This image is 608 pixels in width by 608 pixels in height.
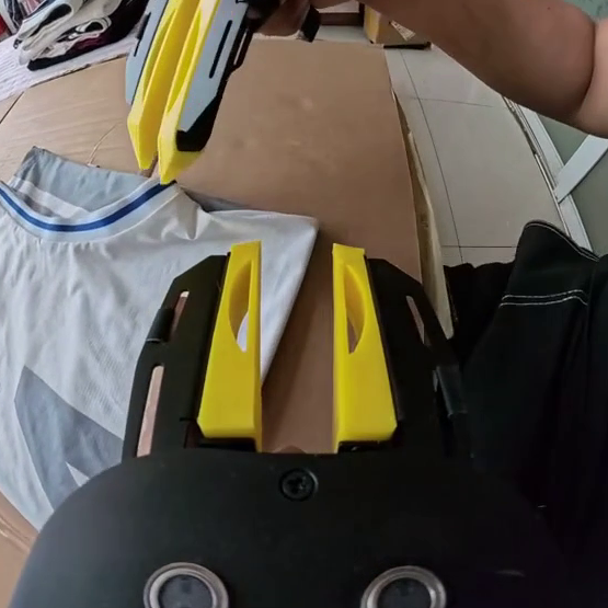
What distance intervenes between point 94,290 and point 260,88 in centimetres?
38.7

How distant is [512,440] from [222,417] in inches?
11.63

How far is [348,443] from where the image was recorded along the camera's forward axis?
0.069 metres

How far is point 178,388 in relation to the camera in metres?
0.073

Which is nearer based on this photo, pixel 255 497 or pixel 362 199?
pixel 255 497

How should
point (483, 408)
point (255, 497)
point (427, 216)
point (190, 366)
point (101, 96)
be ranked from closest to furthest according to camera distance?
point (255, 497)
point (190, 366)
point (483, 408)
point (427, 216)
point (101, 96)

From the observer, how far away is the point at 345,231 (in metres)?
0.329

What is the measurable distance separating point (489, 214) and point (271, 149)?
49.90 inches

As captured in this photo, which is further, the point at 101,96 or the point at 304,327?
the point at 101,96

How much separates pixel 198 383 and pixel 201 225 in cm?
27.2

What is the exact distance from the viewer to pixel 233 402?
0.072 meters

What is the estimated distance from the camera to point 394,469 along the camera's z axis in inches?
2.20

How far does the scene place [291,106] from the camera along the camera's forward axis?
1.286ft

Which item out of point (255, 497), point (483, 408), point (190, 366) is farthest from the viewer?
point (483, 408)

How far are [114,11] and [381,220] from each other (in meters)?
0.976

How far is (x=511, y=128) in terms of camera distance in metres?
1.393

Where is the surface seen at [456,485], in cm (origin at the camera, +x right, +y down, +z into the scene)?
(3.0, 3.7, 5.3)

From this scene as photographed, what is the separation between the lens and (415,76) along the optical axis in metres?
1.528

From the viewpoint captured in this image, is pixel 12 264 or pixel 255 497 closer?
pixel 255 497

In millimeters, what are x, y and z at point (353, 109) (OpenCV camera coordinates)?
(77, -283, 390)

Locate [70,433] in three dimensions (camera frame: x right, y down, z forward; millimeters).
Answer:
(-245, 152, 264)

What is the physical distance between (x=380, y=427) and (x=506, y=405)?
26.5cm

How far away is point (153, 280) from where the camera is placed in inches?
11.93
